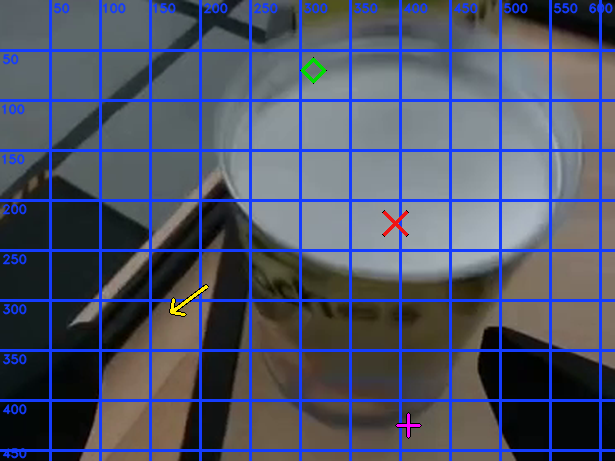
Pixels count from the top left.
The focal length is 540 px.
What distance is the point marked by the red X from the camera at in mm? 92 mm.
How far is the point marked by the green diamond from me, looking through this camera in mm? 111 mm.
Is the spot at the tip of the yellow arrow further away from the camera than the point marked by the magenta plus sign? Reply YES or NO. YES.
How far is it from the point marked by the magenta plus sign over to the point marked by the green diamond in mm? 113 mm.
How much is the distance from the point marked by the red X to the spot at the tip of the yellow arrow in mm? 290 mm.
